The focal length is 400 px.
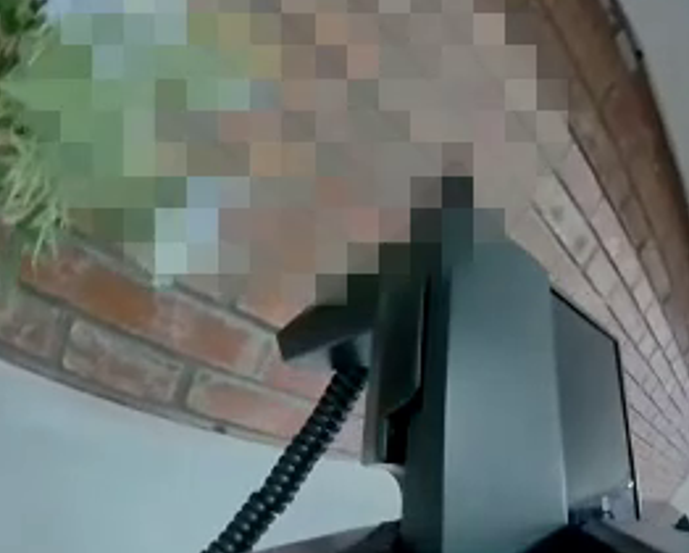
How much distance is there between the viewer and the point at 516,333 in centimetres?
10.0

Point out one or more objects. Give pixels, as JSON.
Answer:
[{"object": "black coiled cord", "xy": [277, 480]}]

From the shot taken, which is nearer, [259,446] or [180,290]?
[180,290]

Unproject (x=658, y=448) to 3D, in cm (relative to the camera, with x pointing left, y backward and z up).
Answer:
(-118.3, -111.8, -66.9)

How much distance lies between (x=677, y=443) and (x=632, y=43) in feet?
5.492

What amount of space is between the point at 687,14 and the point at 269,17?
43.6cm

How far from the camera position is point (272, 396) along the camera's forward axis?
446mm

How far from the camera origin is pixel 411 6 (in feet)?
1.167

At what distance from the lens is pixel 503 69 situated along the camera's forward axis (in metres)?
0.407

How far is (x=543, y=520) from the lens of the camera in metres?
0.082

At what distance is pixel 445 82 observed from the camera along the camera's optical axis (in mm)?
394

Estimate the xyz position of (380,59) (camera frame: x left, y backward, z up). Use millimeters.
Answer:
(-24, -367, 206)

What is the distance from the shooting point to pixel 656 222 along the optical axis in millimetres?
602

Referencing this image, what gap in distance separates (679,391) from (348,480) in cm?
123.4

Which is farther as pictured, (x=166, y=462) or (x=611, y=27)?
(x=611, y=27)

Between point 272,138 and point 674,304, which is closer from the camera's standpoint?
point 272,138

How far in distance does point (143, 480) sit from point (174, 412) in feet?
0.317

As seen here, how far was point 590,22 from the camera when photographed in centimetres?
41.2
